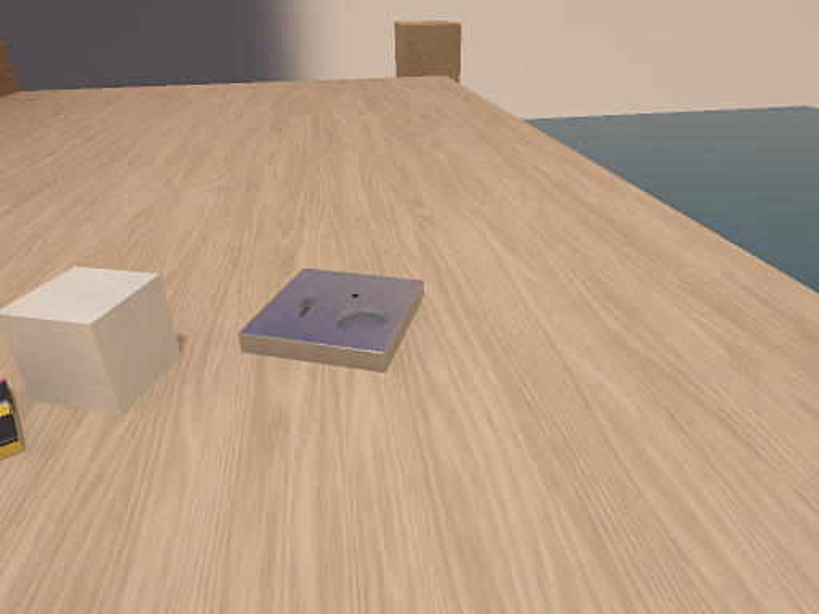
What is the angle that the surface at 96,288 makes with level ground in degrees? 0 deg
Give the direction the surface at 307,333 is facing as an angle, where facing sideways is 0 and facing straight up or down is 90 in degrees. 89 deg
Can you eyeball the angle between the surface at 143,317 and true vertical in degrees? 0 deg
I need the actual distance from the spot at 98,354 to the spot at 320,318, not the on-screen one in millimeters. 124mm
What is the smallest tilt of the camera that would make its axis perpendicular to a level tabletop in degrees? 61 deg
